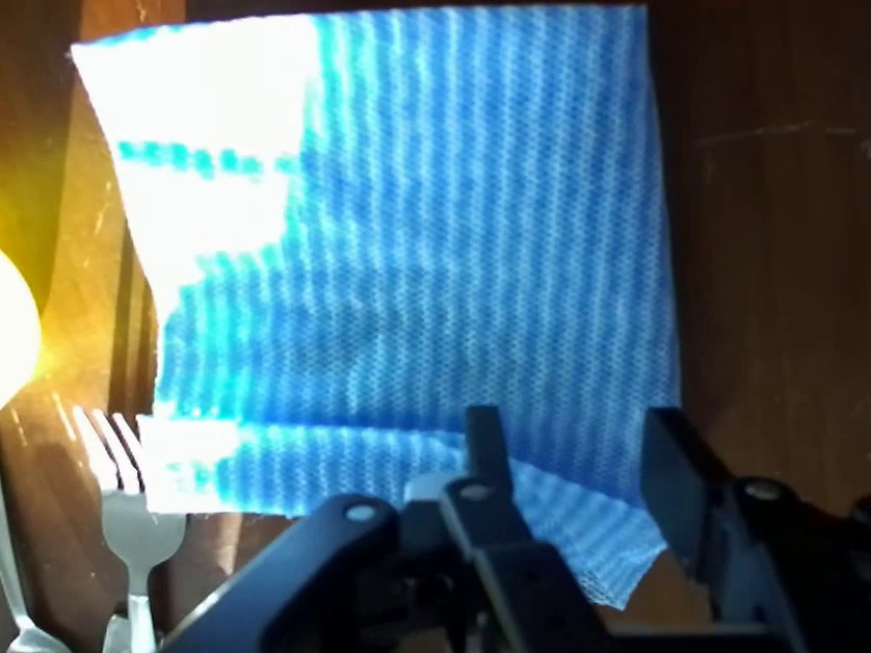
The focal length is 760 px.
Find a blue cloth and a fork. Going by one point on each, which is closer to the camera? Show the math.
Blue cloth: at (388, 163), depth ≈ 18.5 cm
Fork: at (143, 534), depth ≈ 24.6 cm
Compare the depths: 18.5 < 24.6
Closer to the camera: blue cloth
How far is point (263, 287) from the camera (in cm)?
19.8
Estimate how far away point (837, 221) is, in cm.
19.7
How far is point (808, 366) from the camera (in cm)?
21.2
